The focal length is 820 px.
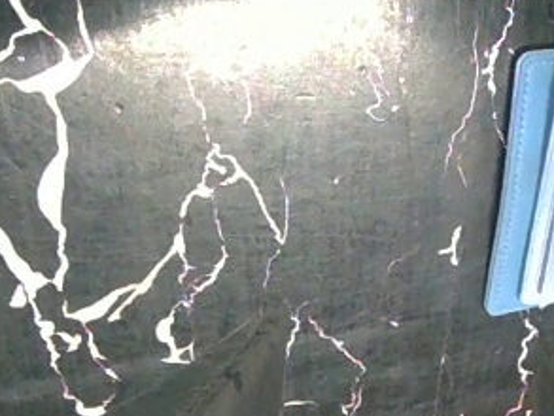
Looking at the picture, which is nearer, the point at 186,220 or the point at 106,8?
the point at 106,8

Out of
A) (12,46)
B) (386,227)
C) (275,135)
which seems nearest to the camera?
(12,46)

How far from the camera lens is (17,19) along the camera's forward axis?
218 millimetres

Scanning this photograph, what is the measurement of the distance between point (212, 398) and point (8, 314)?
0.169 meters

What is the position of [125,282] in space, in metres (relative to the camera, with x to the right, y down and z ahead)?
(-0.045, 0.023, 0.262)

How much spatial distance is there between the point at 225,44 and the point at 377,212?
0.076 m

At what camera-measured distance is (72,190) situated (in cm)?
24.3

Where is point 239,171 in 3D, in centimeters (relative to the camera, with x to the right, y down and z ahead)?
(-1.0, -1.1, 25.2)

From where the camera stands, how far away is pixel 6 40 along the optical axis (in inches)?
8.64

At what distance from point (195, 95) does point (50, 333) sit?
88 millimetres

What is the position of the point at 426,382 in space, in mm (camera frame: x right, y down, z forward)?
(59, 69, 315)

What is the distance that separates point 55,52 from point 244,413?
0.137 meters

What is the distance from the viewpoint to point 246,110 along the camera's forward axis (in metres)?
0.243

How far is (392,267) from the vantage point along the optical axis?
0.931 feet

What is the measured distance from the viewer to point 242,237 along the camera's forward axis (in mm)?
263

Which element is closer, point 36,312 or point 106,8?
point 106,8

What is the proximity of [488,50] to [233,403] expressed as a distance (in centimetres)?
17.6

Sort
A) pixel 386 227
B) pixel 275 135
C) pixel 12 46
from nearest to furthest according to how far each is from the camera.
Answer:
1. pixel 12 46
2. pixel 275 135
3. pixel 386 227

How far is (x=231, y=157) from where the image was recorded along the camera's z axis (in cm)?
24.9

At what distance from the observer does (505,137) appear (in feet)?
0.879

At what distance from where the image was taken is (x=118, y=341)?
0.272 meters

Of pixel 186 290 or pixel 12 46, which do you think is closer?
pixel 12 46

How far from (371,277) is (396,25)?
8.9cm
